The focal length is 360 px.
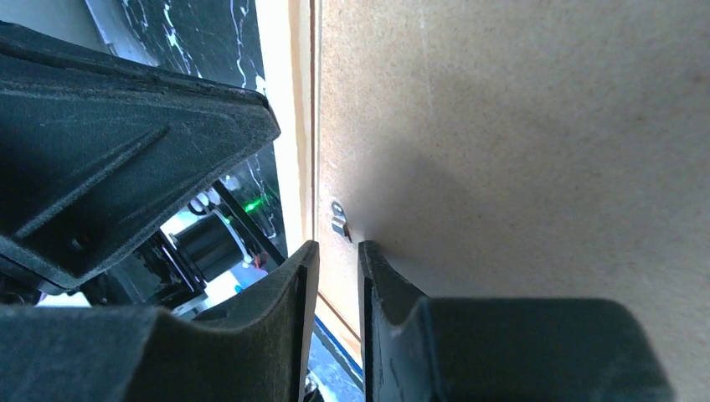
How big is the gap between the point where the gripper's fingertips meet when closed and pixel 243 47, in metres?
0.100

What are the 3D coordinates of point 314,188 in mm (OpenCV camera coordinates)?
(-18, -7, 158)

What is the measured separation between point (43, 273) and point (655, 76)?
0.149 metres

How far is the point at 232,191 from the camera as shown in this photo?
350 mm

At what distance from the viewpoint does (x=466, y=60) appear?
71mm

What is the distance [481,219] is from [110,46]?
0.400 m

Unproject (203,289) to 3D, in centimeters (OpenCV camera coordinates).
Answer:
(-14.9, 8.3, 35.6)

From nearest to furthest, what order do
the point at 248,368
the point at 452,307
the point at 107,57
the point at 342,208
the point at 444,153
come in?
the point at 452,307
the point at 248,368
the point at 444,153
the point at 107,57
the point at 342,208

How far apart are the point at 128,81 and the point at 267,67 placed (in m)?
0.040

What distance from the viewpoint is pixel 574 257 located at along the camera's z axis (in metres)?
0.076

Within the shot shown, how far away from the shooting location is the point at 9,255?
3.85 inches

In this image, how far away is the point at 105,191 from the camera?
112 millimetres

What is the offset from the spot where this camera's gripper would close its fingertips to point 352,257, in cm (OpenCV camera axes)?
(0.6, 0.7, 1.9)

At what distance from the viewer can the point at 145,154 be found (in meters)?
0.111

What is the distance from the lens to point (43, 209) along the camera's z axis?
10.2cm

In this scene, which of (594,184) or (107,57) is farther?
(107,57)

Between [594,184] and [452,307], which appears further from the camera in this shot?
[594,184]

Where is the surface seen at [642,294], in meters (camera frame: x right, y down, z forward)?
(0.055, 0.017, 0.068)

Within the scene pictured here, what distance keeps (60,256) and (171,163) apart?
0.042m

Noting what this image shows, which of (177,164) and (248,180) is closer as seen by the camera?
(177,164)

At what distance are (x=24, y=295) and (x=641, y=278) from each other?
155 millimetres

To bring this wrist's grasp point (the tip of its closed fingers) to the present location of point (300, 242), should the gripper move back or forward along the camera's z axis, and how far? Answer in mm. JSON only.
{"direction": "forward", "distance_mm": 45}

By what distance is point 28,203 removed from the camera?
0.338ft

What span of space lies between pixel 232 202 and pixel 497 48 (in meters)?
0.344

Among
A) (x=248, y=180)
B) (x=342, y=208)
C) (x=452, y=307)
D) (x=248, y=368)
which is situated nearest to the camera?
(x=452, y=307)

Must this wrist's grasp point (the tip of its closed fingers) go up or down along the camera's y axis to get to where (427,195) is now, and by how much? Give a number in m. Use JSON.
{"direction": "up", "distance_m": 0.020}

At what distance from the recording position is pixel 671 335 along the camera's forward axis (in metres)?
0.068
